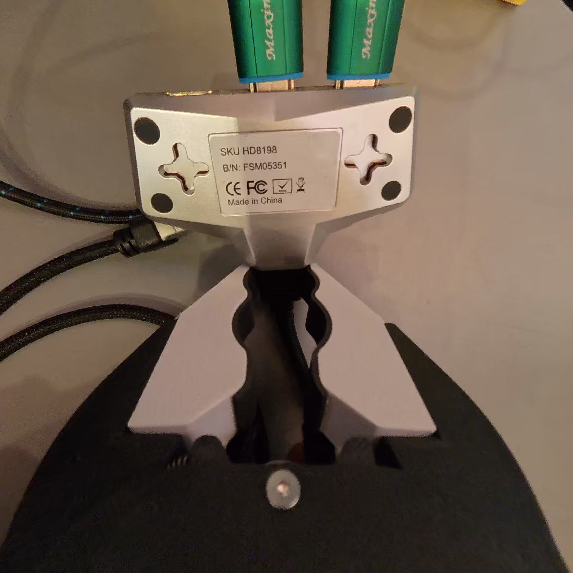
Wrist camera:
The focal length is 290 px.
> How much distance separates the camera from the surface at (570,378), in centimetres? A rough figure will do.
around 17 cm
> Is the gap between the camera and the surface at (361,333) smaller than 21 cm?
yep
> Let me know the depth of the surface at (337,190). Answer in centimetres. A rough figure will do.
around 10 cm
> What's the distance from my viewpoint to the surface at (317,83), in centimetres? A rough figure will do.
around 18 cm
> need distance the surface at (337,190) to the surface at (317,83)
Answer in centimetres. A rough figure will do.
around 12 cm
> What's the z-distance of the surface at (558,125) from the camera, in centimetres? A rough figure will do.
around 21 cm
